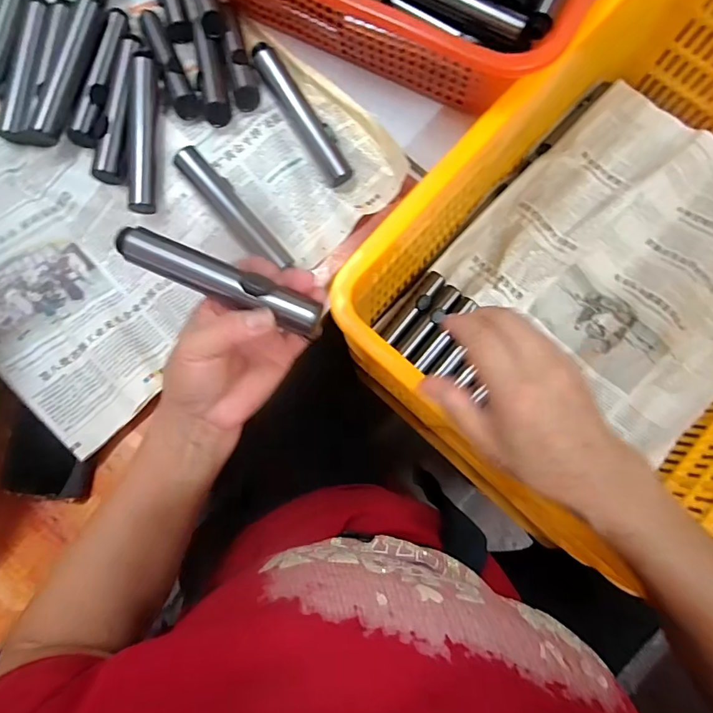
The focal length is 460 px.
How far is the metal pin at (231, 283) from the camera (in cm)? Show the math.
Opposite edges: (116, 236), (321, 322)
True size ≈ 14.9 cm
Size in the image = √((321 - 116)² + (322 - 236)²) = 222 px
Depth = focal length × true size / size in the image = 460 × 14.9 / 222 = 30.9 cm
